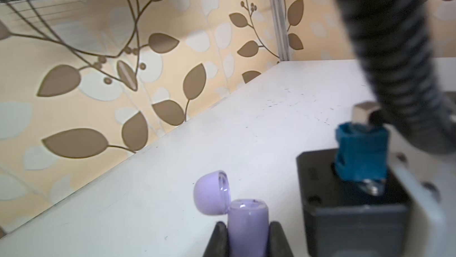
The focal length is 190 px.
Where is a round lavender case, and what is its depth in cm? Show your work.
Location: (248, 227)
Edge pixels: (228, 238), (267, 238)
Span in pixels = 267 − 228 = 39 px
Real span ≈ 1.7 cm
Depth = focal length × real span / span in pixels = 190 × 1.7 / 39 = 8.3 cm
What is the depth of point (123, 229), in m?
0.303
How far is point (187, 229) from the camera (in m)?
0.268
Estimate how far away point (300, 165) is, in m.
0.074
